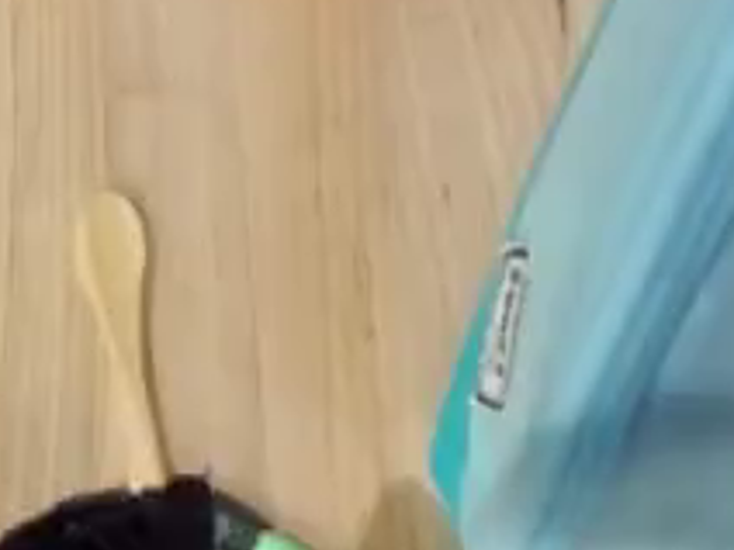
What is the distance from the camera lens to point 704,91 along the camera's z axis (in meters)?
0.203

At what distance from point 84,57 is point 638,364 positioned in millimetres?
235

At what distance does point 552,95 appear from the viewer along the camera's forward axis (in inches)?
12.52

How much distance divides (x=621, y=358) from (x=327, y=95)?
6.32 inches

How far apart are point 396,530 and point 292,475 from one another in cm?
3.3

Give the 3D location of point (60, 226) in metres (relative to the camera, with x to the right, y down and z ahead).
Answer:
(-0.093, -0.015, 0.376)

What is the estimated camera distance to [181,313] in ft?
1.155

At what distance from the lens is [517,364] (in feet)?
0.760

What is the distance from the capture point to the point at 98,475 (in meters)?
0.352

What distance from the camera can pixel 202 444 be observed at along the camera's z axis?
0.341m

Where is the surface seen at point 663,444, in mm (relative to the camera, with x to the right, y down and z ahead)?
(49, 29, 214)

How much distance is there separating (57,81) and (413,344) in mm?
148

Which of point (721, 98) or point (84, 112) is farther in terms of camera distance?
point (84, 112)

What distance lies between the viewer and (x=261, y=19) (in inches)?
14.13

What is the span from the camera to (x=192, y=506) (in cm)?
14.8

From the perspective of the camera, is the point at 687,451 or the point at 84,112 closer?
the point at 687,451

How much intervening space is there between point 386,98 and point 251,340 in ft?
0.238

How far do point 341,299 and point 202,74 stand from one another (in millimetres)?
82

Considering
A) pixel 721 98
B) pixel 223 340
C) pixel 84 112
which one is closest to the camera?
pixel 721 98

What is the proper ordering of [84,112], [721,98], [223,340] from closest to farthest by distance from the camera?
[721,98], [223,340], [84,112]

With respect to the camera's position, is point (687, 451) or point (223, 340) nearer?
point (687, 451)

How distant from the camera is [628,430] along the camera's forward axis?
20.8cm

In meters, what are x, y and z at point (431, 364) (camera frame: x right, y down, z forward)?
(0.015, 0.023, 0.317)
